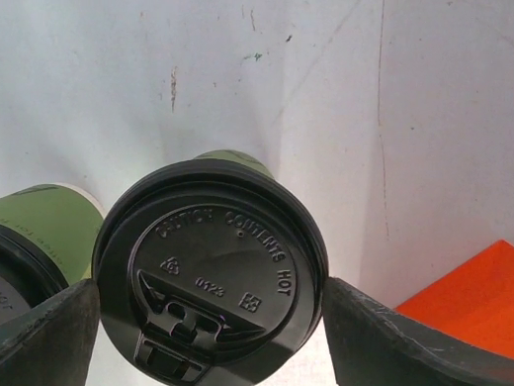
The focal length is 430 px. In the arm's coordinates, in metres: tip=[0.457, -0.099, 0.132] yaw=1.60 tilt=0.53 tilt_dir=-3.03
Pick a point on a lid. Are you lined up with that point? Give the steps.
Lid: pixel (211, 273)
Spot straight below the gripper: (210, 284)
Offset right in the picture ≈ 0.000 m
Offset up in the picture ≈ 0.005 m
Picture right, in the arm's axes = (cos(yaw), sin(yaw)) = (cos(1.60), sin(1.60)) = (-0.029, 1.000)
Picture up, in the arm's axes = (-sin(yaw), cos(yaw)) = (-1.000, -0.029)
Move = offset right · picture right + offset up · picture up = 0.000 · (-0.029, 1.000) + 0.005 · (-1.000, -0.029) = (-0.005, 0.000) m
Target = tip + move = (0.457, -0.099) + (-0.005, 0.000) = (0.452, -0.099) m
Length of the move = √((-0.005)² + 0.000²) = 0.005 m
Lined up (within 0.02 m)? 0.005 < 0.02, so yes
